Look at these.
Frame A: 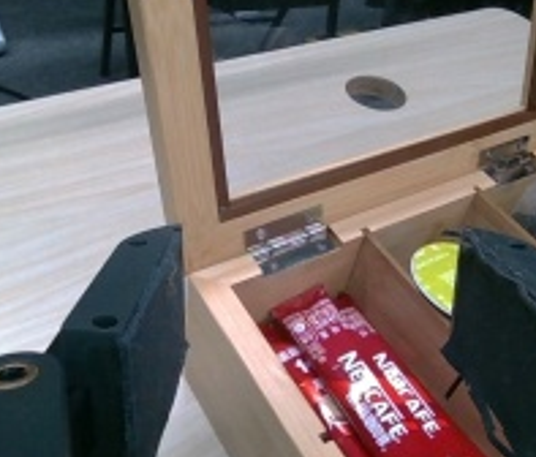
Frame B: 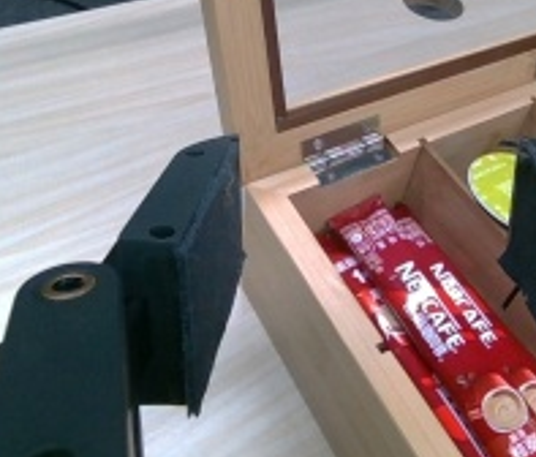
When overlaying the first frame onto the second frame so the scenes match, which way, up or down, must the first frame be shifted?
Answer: up
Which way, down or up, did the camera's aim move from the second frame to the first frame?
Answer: up
